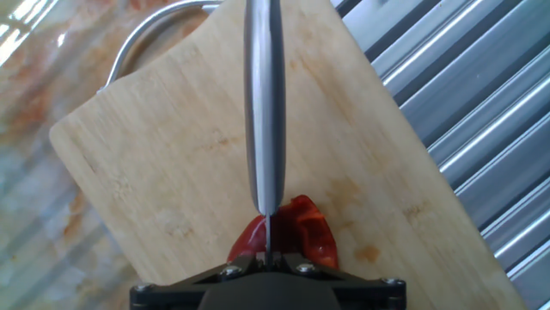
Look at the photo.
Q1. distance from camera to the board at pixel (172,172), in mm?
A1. 292 millimetres

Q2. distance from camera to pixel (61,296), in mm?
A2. 321 millimetres

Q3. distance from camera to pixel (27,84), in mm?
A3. 311 millimetres

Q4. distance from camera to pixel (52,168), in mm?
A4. 314 millimetres

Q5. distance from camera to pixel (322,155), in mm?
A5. 286 millimetres

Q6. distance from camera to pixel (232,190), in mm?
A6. 291 millimetres

